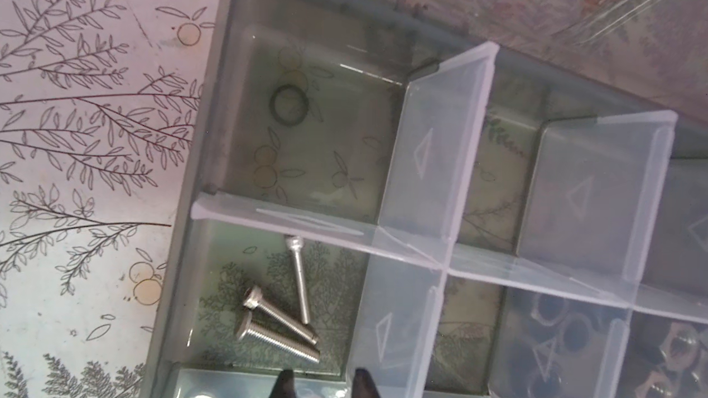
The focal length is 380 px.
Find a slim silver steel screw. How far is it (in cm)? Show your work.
Location: (254, 301)
Edges: (246, 293), (314, 332)
Span in pixels = √((314 - 246)² + (332 - 293)²) = 78 px
True span ≈ 3.2 cm
Distance from the camera = focal length · true span / span in pixels = 380 · 3.2 / 78 = 15.6 cm
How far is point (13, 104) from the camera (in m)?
0.129
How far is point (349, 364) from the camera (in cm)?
15.4
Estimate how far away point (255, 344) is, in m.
0.151
